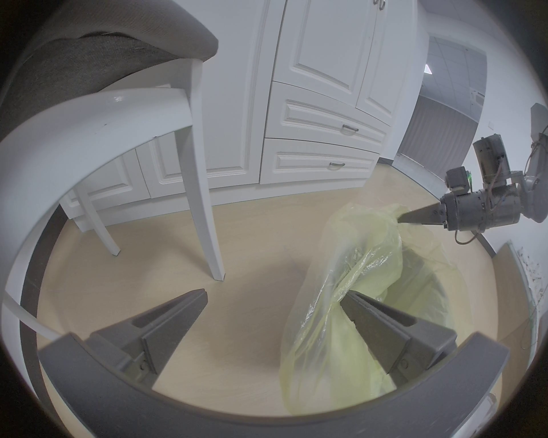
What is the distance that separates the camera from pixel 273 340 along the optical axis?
0.268 m

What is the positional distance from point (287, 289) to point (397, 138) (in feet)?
8.523

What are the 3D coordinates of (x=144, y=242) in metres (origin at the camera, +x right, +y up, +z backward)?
(-0.423, -0.076, -0.384)

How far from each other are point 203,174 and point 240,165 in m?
0.341

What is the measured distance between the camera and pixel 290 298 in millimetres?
348

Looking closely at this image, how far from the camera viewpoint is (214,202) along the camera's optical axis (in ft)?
1.845

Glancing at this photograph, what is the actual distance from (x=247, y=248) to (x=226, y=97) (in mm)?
446

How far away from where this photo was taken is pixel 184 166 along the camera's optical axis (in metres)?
0.155

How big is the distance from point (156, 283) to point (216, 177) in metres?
0.377

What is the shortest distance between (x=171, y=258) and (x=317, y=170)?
0.672 m

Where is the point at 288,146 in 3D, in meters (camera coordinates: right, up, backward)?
(0.053, 0.272, -0.514)

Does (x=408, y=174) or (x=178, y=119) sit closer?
(x=178, y=119)

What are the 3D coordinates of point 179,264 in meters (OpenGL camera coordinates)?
(-0.266, -0.128, -0.363)

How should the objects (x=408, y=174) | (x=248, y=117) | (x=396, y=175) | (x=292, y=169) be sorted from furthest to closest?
(x=408, y=174)
(x=396, y=175)
(x=292, y=169)
(x=248, y=117)

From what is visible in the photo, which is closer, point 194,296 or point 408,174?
point 194,296

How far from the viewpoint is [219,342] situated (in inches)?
9.65

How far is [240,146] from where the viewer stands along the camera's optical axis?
17.59 inches

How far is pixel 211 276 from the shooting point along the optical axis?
0.358 metres

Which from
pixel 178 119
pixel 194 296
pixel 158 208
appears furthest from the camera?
pixel 158 208

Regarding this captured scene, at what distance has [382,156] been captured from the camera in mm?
1710

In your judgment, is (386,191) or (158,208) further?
(386,191)

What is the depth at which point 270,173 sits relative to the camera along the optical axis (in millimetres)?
567

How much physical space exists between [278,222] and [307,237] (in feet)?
0.402
